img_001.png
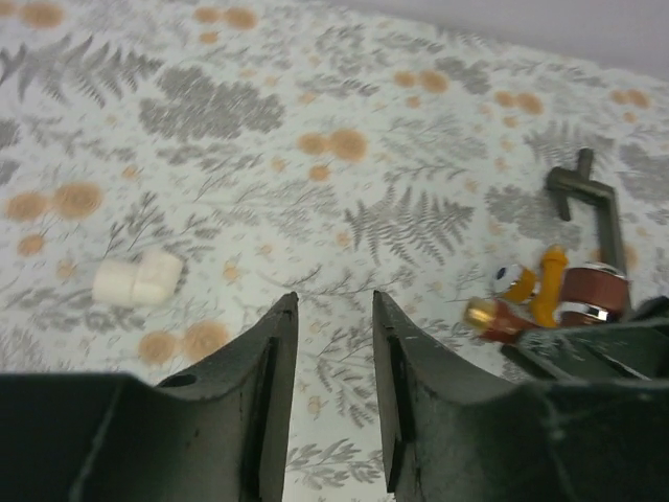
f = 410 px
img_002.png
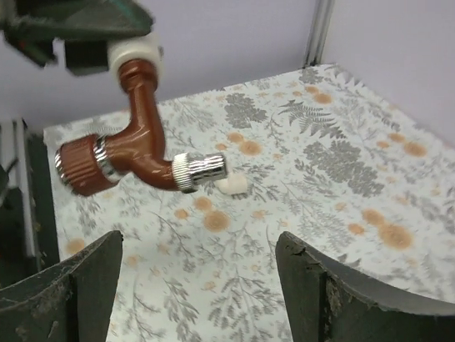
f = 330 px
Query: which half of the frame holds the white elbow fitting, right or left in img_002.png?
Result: left
